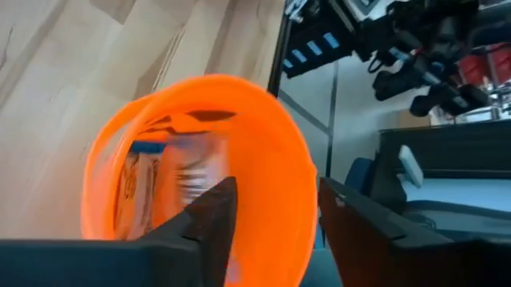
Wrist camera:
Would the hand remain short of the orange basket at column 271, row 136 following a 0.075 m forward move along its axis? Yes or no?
Yes
